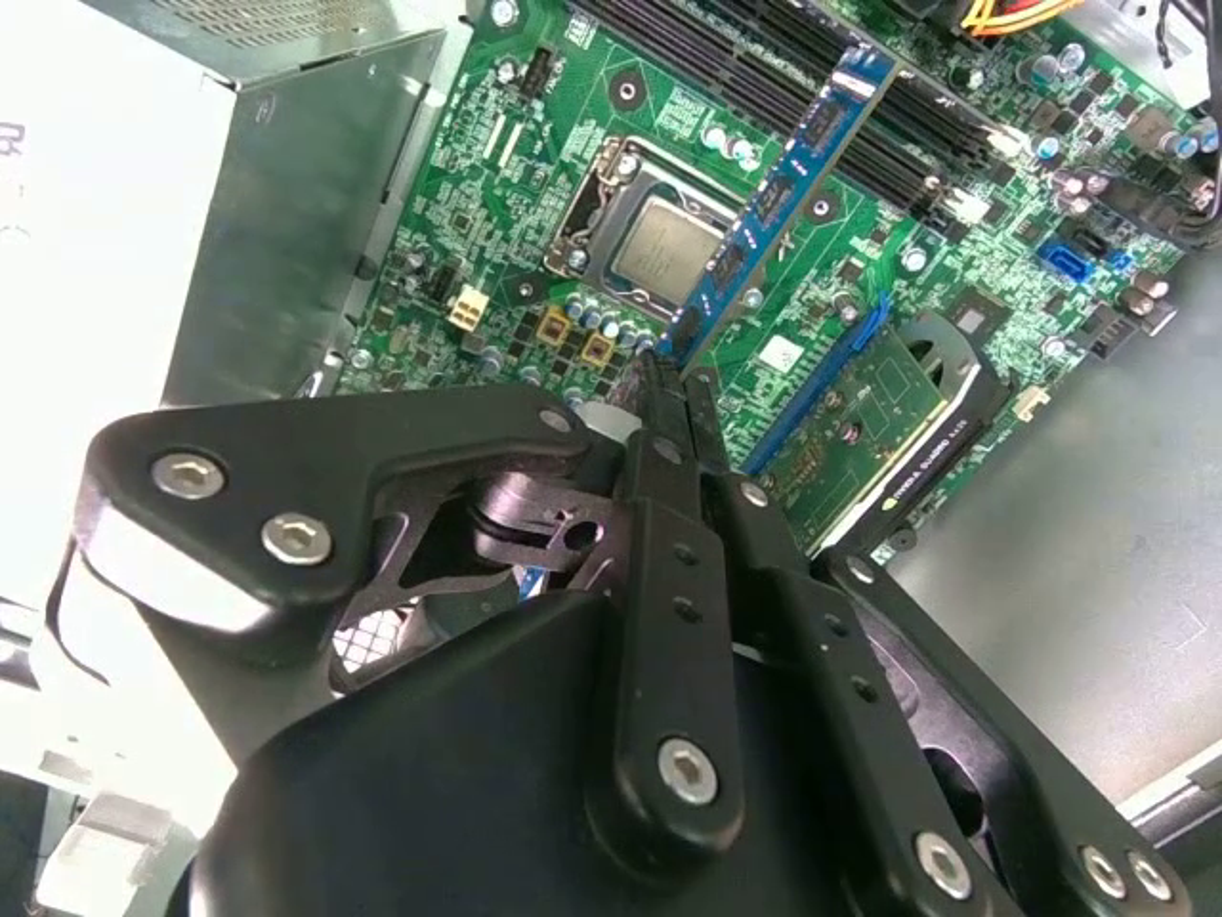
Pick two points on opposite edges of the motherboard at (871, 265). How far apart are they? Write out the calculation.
True size ≈ 24.8 cm
Endpoints: (446, 117), (1115, 350)
Size in the image = √((1115 - 446)² + (350 - 117)²) = 708 px
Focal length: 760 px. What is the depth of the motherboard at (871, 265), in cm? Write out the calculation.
Depth = focal length × true size / size in the image = 760 × 24.8 / 708 = 26.6 cm
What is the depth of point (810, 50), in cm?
22.8
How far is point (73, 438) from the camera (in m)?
0.144
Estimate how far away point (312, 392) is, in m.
0.303
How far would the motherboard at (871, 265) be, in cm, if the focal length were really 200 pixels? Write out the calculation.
Depth = focal length × true size / size in the image = 200 × 24.8 / 708 = 7.0 cm
